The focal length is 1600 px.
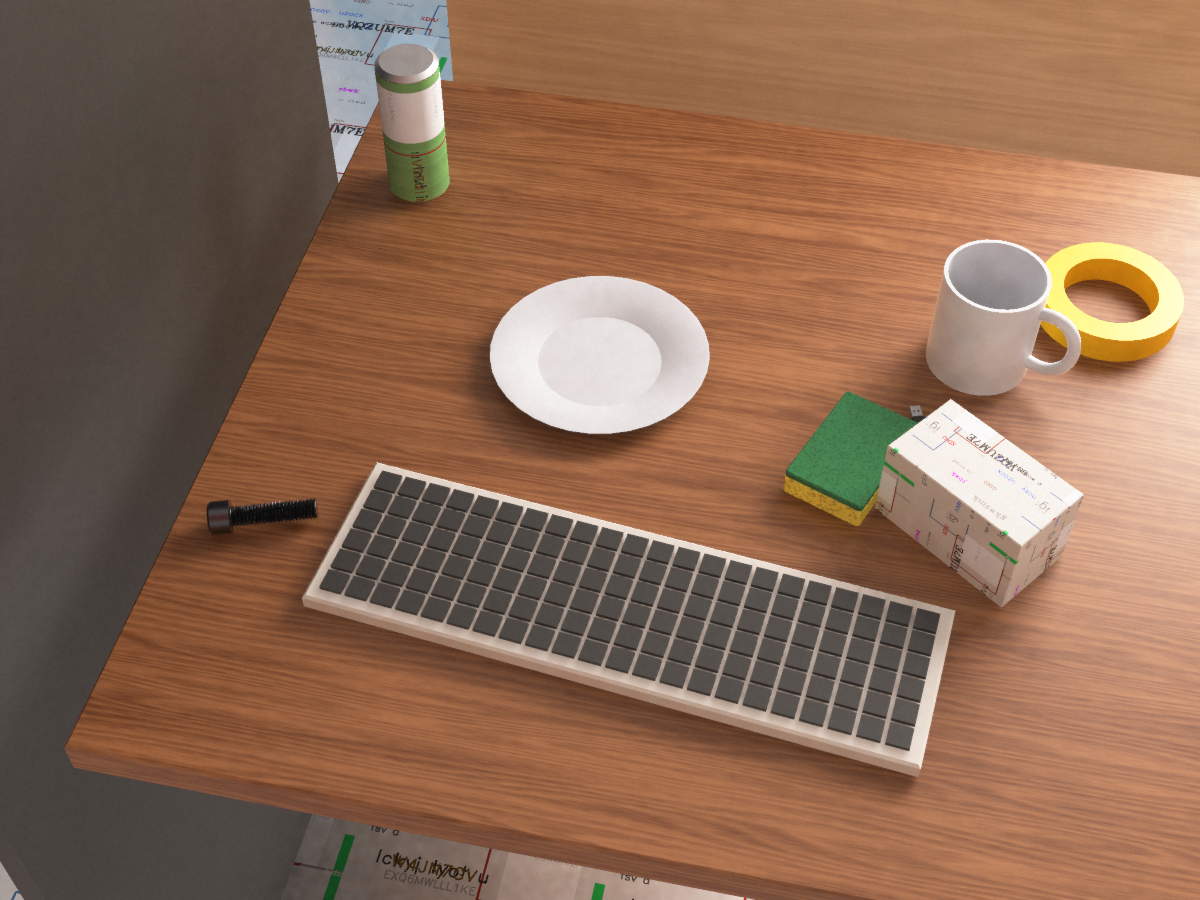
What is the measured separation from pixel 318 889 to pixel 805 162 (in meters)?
1.024

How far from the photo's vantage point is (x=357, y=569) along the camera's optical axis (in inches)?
44.14

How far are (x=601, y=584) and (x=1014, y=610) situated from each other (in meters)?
0.290

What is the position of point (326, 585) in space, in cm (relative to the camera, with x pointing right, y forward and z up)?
(-19.0, 111.2, -9.4)

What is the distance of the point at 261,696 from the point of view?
1073 mm

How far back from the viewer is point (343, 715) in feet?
3.489

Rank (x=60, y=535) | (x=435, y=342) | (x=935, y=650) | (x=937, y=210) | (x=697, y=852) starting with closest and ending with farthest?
1. (x=697, y=852)
2. (x=935, y=650)
3. (x=60, y=535)
4. (x=435, y=342)
5. (x=937, y=210)

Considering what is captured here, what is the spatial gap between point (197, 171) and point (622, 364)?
0.383 m

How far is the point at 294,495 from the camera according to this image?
1187 millimetres

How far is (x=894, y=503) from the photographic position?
1.155 meters

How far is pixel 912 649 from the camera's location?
107.7 cm

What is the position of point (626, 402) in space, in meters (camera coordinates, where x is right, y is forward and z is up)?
(0.021, 1.242, 0.037)

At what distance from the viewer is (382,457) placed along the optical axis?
121.1cm

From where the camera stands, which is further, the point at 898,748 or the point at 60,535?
the point at 60,535

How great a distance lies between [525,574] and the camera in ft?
3.681

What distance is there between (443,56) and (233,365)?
1620 mm

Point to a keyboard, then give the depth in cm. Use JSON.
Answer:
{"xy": [640, 615], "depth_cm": 109.6}

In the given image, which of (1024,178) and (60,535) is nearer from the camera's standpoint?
(60,535)
